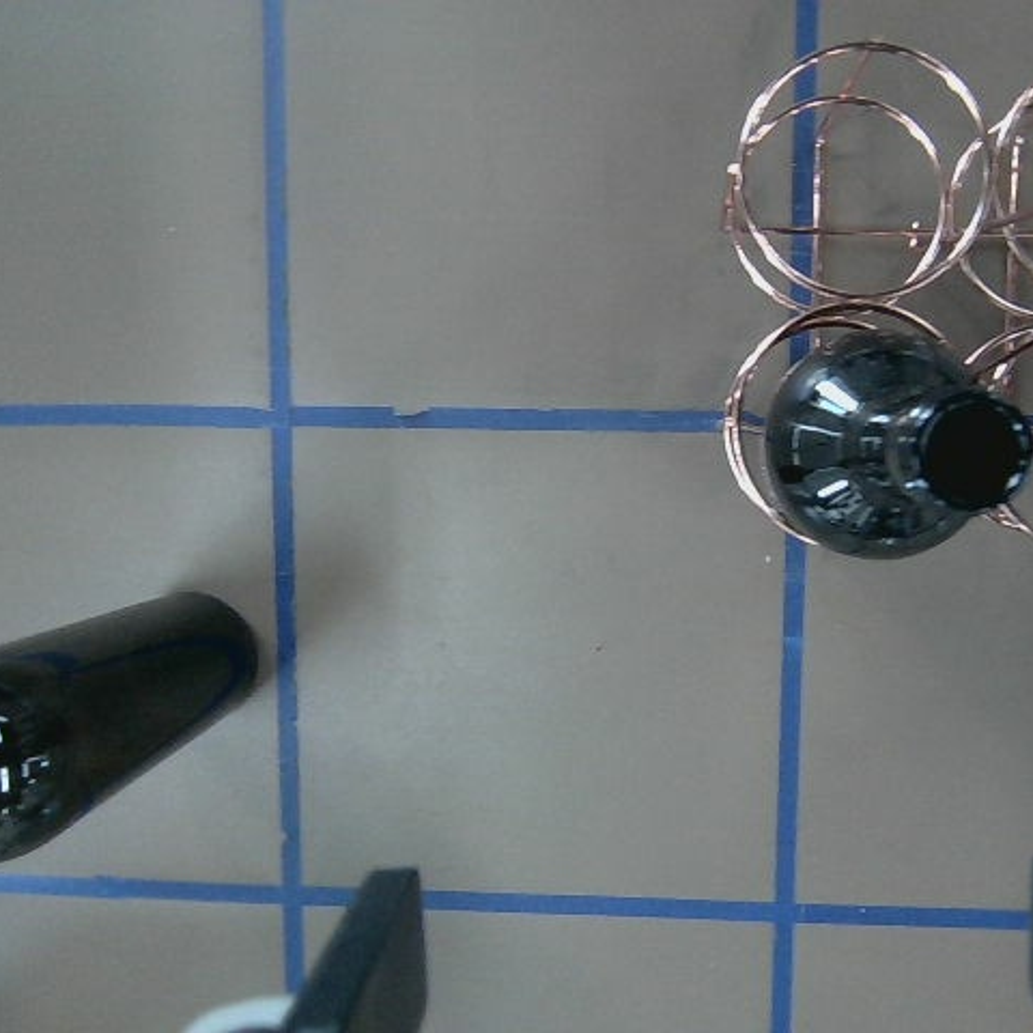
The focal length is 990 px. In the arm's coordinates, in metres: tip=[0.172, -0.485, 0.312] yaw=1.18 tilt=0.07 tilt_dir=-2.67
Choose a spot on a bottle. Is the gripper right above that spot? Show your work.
Bottle: pixel (65, 711)
Spot straight below the gripper: (709, 607)
Offset right in the image ≈ -0.221 m
Offset up in the image ≈ -0.013 m
Image right, in the arm's axes = (cos(yaw), sin(yaw)) = (cos(1.18), sin(1.18)) = (0.381, 0.925)
Image up, in the arm's axes = (-sin(yaw), cos(yaw)) = (-0.925, 0.381)
Move = offset right · image right + offset up · image up = -0.221 · (0.381, 0.925) + (-0.013) · (-0.925, 0.381) = (-0.072, -0.209) m
Goal = tip + move = (0.172, -0.485) + (-0.072, -0.209) = (0.100, -0.694) m
Length of the move = √((-0.072)² + (-0.209)²) = 0.221 m
Lined up (within 0.02 m)? 0.221 ≥ 0.02, so no
